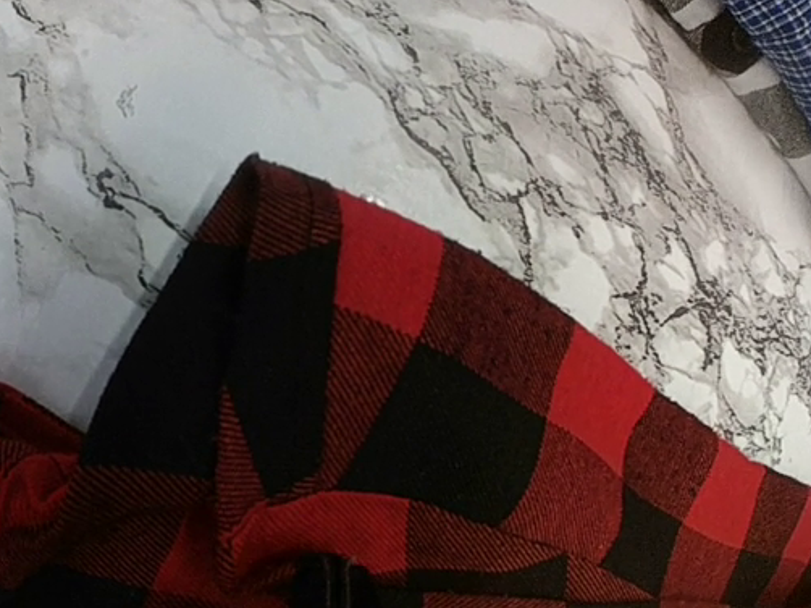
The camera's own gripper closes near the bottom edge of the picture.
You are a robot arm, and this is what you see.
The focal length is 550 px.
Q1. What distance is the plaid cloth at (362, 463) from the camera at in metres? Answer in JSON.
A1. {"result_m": 0.094}

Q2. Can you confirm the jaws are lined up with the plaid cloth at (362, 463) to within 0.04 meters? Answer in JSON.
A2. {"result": true}

